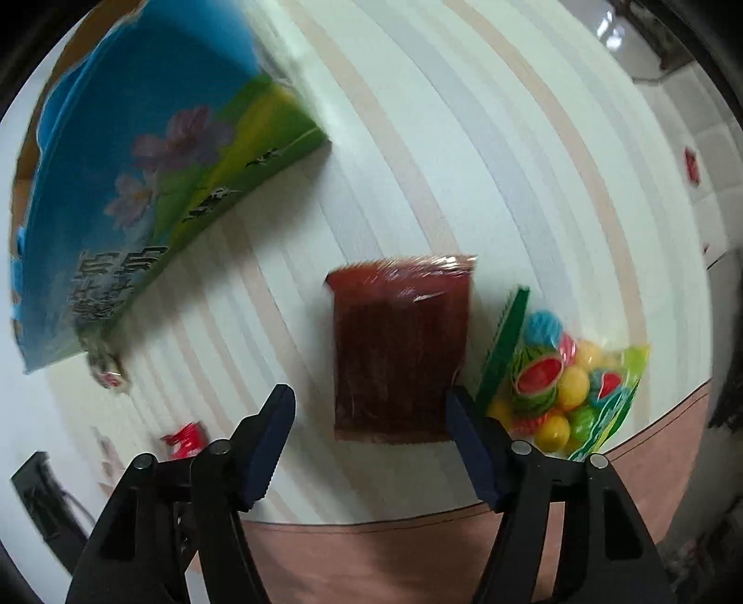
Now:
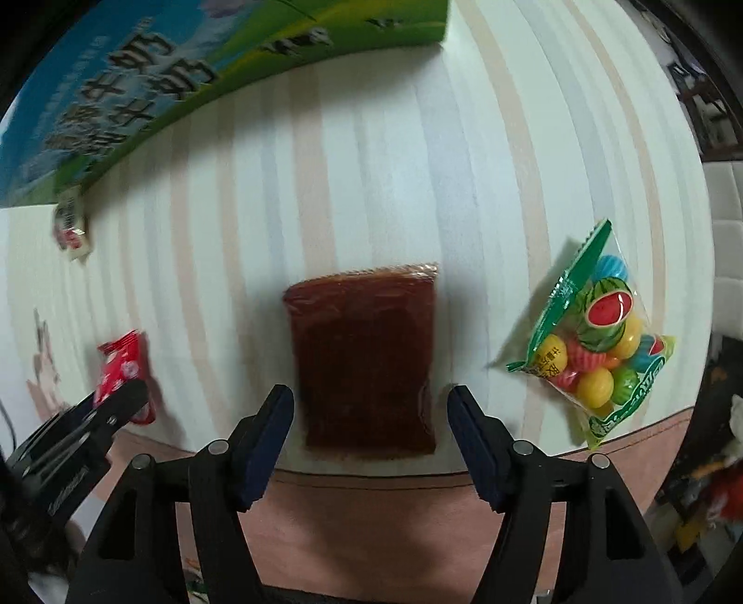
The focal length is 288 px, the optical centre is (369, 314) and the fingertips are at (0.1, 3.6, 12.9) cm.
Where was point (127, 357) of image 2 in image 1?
[191, 446]
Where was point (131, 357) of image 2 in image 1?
[194, 446]
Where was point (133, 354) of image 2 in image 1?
[195, 442]
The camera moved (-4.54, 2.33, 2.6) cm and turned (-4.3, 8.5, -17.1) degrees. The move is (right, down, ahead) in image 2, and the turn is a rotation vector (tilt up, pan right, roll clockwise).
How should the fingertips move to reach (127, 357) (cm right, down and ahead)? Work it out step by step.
Same point in image 1: (191, 446)
Lens distortion: too large to triangulate
Estimated depth ~ 12.4 cm
Right of the camera ~ -14.5 cm
Down from the camera ~ 2.6 cm
From the fingertips = (right, down, depth) - fingertips = (-14.5, 2.6, 12.4) - (0.1, 3.6, 12.9) = (-14.6, -1.0, -0.5) cm
Is that point where the fingertips would close? no
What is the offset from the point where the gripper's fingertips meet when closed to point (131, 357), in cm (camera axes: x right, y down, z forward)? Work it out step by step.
Same point in image 1: (194, 446)
Lens distortion: too large to triangulate
Estimated depth ~ 12.6 cm
Right of the camera ~ -14.3 cm
Down from the camera ~ 2.6 cm
From the fingertips = (right, down, depth) - fingertips = (-14.3, 2.6, 12.6) - (0.1, 3.6, 12.9) = (-14.4, -1.0, -0.3) cm
Is that point where the fingertips would close? no
